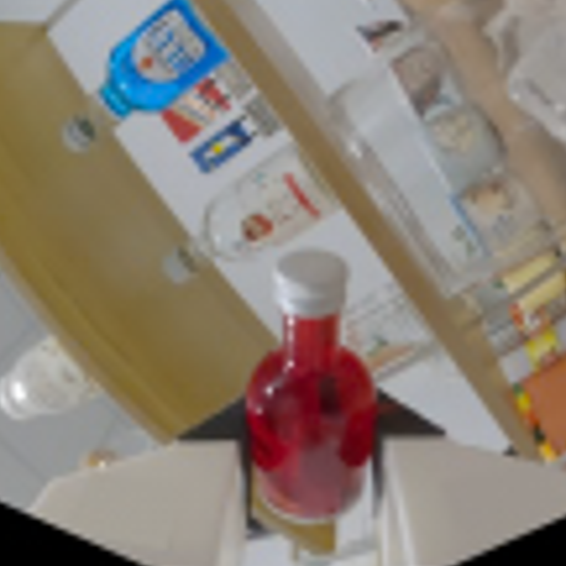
From the lens, the point at x=285, y=385 is about 4 inches away.
In this image, the depth of the point at x=479, y=7 is roughly 3 inches.
Seen from the camera, the red bottle located at x=306, y=421 lies at a depth of 4 inches.
The point at x=301, y=144 is at a depth of 7 inches.
The photo places the point at x=70, y=322 at a depth of 9 inches.
